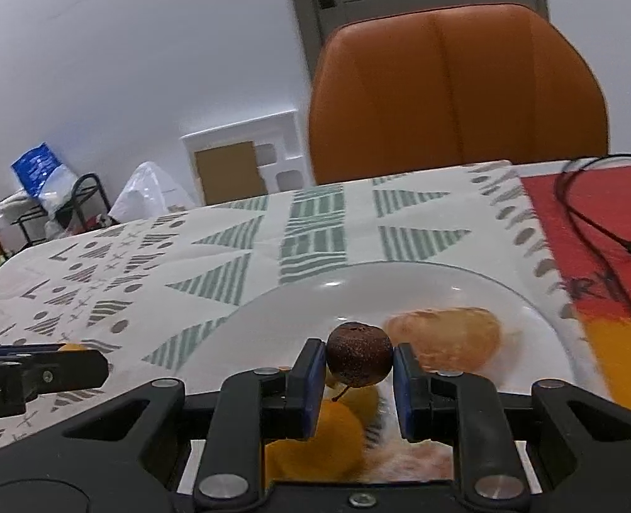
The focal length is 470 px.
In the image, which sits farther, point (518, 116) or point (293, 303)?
point (518, 116)

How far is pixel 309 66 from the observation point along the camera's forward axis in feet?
5.208

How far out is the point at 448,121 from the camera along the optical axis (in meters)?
0.717

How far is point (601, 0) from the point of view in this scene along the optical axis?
0.982m

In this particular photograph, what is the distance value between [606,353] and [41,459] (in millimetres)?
281

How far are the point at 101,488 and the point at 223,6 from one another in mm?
1744

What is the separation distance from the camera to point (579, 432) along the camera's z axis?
0.213 feet

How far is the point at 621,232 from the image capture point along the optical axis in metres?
0.327

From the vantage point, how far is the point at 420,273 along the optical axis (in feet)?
0.931

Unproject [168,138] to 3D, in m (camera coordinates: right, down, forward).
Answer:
(-0.597, -0.465, 1.790)

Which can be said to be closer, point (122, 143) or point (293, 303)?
point (293, 303)

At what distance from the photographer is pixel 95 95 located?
172.2cm

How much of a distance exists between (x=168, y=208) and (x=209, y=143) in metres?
0.297

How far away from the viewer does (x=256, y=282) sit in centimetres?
38.1

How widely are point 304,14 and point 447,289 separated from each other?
59.00 inches

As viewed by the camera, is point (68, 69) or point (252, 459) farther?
point (68, 69)

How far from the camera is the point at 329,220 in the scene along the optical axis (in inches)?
17.40

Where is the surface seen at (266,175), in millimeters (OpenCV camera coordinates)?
(-191, -308, 1786)

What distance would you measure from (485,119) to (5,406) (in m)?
0.744

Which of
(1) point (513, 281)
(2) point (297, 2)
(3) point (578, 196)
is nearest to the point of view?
(1) point (513, 281)

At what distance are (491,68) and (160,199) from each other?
4.325ft

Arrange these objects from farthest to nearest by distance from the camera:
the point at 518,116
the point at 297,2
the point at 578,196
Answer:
the point at 297,2
the point at 518,116
the point at 578,196

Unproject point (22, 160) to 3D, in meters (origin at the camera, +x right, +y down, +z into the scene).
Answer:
(-1.260, -0.390, 1.691)
